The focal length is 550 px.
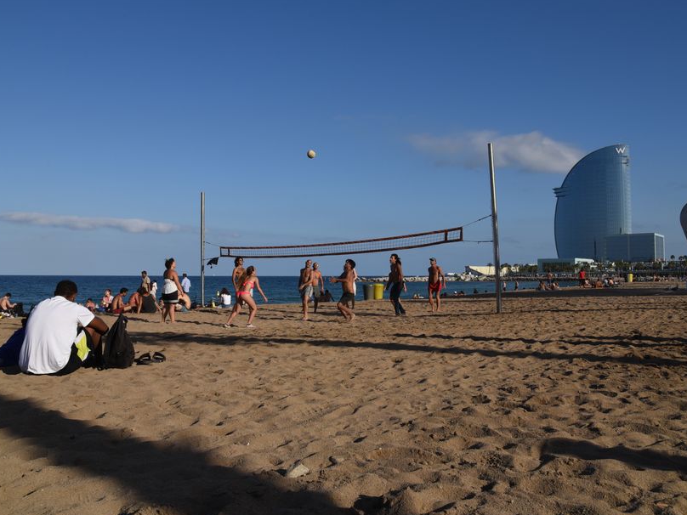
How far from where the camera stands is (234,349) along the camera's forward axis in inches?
307

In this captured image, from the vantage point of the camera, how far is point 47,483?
283 cm

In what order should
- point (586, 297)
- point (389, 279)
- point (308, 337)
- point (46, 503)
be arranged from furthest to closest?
point (586, 297) → point (389, 279) → point (308, 337) → point (46, 503)

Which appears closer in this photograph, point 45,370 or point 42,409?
point 42,409

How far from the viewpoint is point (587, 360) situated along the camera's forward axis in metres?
6.27

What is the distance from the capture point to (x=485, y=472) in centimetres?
290

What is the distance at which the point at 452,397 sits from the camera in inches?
181

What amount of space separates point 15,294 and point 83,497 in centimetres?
6058

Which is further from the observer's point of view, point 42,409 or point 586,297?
point 586,297

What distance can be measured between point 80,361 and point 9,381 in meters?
0.64

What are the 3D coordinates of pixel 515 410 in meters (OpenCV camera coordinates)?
(1.28, 1.14, 4.12)

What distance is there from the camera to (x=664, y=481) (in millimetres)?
2784

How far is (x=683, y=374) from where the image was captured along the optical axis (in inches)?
212

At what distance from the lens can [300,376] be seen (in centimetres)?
566

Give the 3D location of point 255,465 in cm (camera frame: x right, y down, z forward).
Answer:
(-49, 116, 308)

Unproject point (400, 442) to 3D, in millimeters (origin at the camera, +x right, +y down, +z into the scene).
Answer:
(357, 1151, 3436)

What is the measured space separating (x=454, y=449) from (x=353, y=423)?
2.75 ft

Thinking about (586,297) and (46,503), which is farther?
(586,297)

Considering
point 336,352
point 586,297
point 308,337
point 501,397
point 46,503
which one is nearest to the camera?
point 46,503

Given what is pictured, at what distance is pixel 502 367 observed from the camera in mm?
5956

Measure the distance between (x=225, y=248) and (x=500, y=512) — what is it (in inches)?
793

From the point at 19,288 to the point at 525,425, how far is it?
79143 mm

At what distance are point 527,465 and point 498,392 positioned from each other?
175 centimetres
